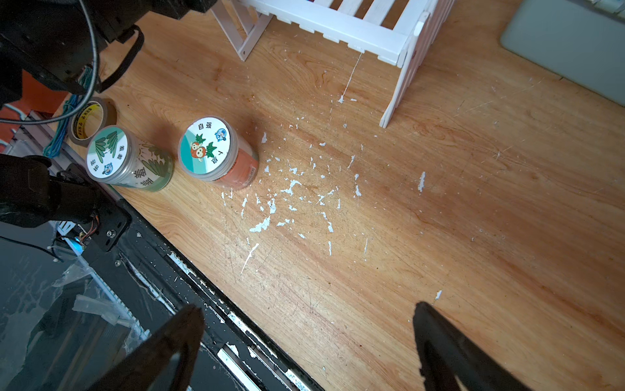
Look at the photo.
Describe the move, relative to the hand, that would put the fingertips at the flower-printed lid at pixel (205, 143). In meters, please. left by 0.138 metres, then up by 0.010 metres, then forward by 0.226 metres
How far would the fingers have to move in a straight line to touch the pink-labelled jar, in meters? 0.240 metres
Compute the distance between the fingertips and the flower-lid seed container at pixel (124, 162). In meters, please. 0.358 metres
